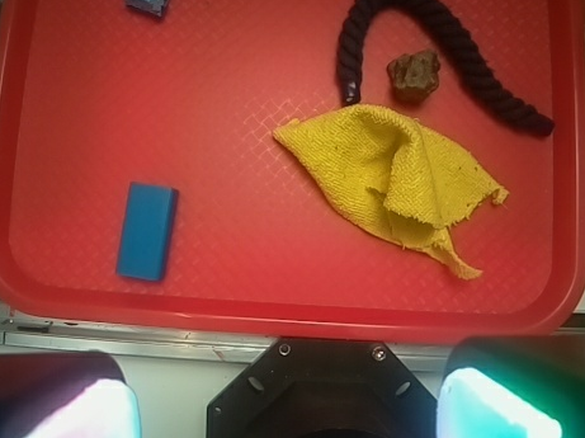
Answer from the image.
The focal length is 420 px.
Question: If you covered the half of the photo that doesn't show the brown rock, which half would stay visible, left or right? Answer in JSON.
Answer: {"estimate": "right"}

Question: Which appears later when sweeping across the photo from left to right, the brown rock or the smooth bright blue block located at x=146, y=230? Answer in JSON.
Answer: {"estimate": "the brown rock"}

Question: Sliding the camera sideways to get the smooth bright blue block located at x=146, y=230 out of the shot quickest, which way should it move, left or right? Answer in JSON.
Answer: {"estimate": "right"}

